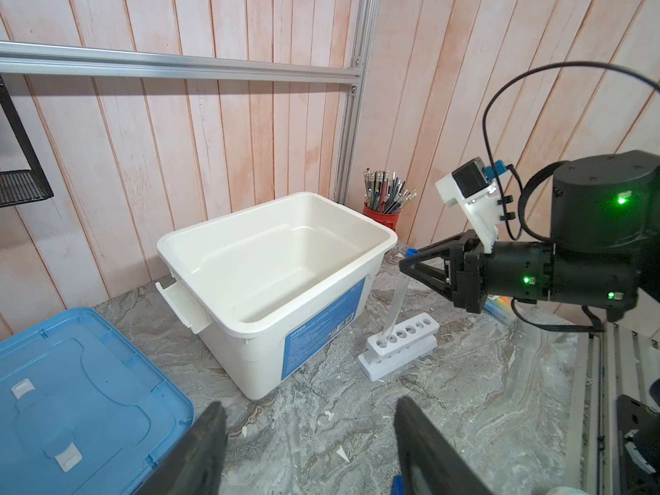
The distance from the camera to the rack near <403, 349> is 18.3 inches.
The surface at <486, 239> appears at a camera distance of 11.9 inches.
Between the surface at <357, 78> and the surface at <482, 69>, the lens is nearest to the surface at <482, 69>.
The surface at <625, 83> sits 21.3 inches from the camera.
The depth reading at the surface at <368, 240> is 20.5 inches.
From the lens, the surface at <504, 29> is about 24.2 inches away.
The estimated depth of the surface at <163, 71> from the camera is 16.5 inches.
